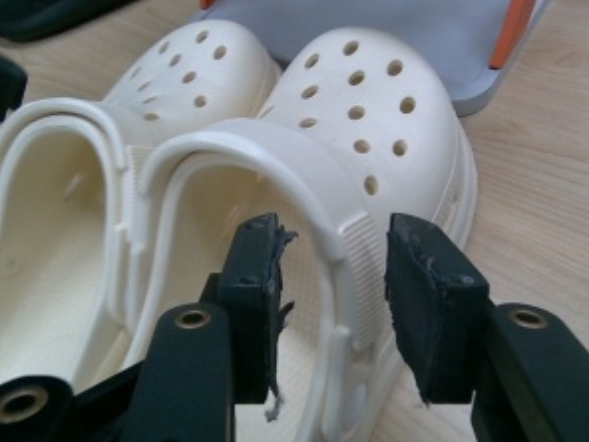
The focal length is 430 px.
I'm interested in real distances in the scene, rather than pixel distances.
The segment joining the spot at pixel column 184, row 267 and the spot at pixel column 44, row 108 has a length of 3.2 inches.
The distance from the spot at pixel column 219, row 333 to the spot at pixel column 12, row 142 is 6.3 inches.
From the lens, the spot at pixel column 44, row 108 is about 6.6 inches away.
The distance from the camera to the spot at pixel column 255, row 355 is 3.0 inches.
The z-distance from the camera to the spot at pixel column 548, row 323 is 2.7 inches.
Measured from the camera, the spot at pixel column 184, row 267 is 6.5 inches away.
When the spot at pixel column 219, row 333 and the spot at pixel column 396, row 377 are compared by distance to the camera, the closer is the spot at pixel column 219, row 333.
